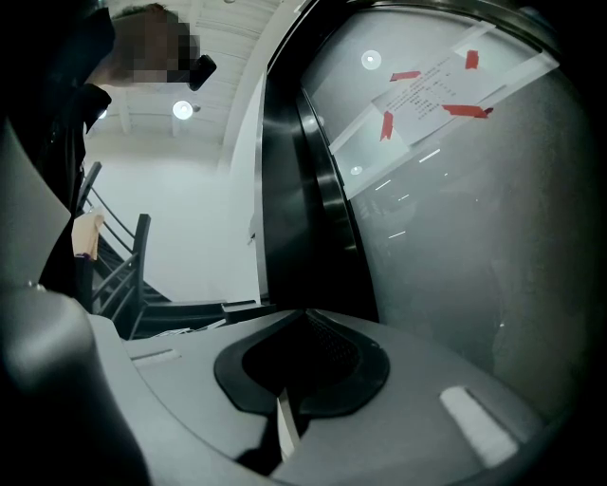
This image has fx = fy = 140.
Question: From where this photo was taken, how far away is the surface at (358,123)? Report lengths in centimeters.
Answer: about 36.4 cm

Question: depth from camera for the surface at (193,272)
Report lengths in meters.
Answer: about 2.606 m

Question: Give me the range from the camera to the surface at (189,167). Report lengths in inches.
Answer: about 123.3 in

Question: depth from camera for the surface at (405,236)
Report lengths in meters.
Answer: about 0.273 m

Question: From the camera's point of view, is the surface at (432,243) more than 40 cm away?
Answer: no

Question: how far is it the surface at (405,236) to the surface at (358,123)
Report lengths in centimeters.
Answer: about 37.3 cm

